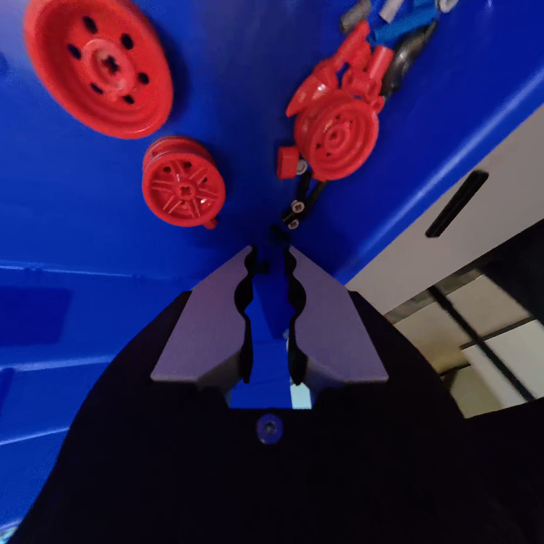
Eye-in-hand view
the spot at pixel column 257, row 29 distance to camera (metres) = 0.076
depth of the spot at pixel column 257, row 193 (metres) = 0.125
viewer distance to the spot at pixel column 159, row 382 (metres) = 0.063
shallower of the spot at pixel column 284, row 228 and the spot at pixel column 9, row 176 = spot at pixel column 9, row 176
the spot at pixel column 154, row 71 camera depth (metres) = 0.068
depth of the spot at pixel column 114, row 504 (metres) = 0.040
